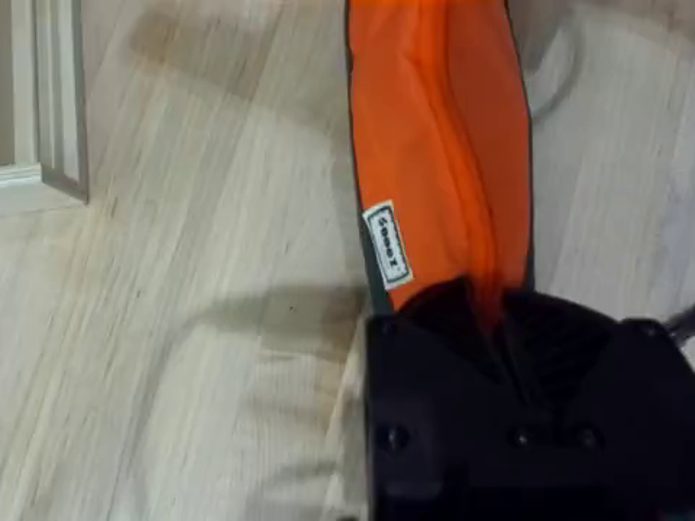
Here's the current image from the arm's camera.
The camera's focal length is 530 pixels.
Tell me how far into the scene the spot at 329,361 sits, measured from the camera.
272 mm
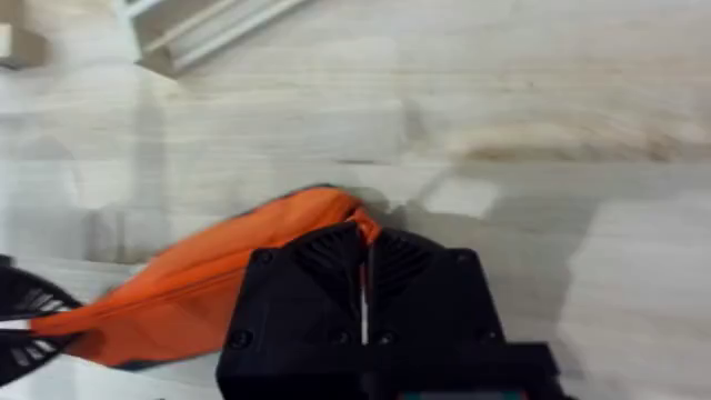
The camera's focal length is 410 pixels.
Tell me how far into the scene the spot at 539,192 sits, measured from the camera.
262 mm
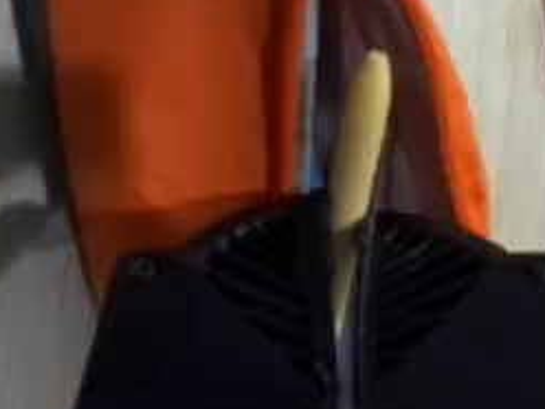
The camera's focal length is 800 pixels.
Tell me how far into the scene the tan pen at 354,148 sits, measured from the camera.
176 mm
